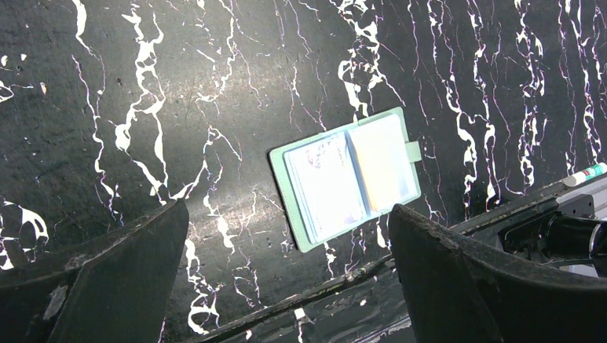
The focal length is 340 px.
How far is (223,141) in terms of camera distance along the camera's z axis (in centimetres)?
29.8

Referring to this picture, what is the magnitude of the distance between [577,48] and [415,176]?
35.8 centimetres

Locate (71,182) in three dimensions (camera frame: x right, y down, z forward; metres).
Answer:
(-0.177, 0.009, 0.251)

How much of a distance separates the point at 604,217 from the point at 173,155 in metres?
0.663

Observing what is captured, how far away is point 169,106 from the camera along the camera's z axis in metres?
0.278

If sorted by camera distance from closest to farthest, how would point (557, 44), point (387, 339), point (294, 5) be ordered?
point (294, 5)
point (387, 339)
point (557, 44)

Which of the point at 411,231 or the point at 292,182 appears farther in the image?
the point at 292,182

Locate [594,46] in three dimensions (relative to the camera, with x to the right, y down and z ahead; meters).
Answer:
(0.442, -0.190, 0.525)

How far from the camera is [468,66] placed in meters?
0.418

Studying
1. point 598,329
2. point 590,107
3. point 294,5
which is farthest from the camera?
point 590,107

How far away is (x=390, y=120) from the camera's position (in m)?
0.355

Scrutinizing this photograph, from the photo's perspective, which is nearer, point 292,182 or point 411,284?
point 411,284

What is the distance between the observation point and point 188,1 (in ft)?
0.917

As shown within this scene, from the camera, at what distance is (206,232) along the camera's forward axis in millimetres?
296

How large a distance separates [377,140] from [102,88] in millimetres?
252

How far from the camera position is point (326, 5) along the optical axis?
0.334 metres

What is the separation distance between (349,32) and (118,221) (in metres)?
0.278

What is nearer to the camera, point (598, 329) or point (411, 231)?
point (598, 329)

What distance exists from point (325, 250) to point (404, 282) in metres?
0.219

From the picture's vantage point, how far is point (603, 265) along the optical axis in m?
0.413

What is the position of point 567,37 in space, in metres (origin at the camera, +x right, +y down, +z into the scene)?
(0.380, -0.193, 0.496)

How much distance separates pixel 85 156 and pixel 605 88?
71.1cm

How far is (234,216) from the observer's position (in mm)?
306
